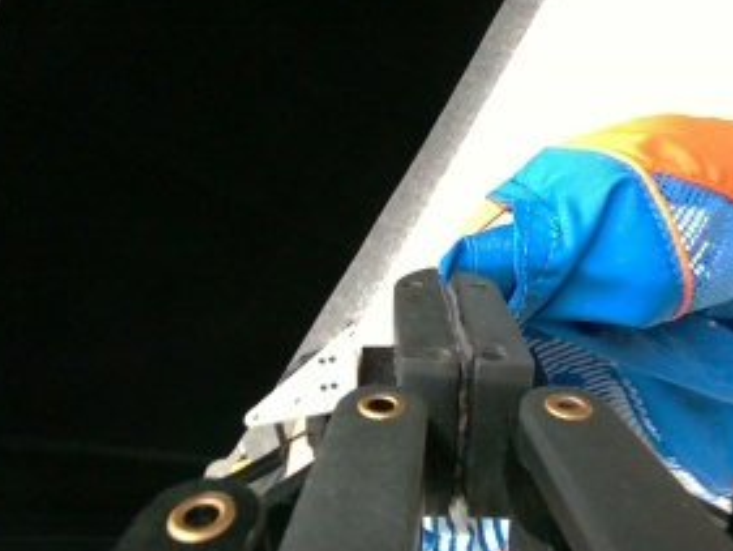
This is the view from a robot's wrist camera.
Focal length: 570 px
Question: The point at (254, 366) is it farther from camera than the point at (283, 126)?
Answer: Yep.

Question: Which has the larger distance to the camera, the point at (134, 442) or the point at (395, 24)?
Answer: In this photo, of the point at (134, 442) and the point at (395, 24), the more distant one is the point at (134, 442).

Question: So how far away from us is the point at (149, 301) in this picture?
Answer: The point at (149, 301) appears at a camera distance of 4.0 ft.

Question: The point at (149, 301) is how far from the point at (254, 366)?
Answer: The estimated distance from the point at (149, 301) to the point at (254, 366) is 1.1 ft.

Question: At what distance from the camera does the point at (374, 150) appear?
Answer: The depth of the point at (374, 150) is 4.2 ft.

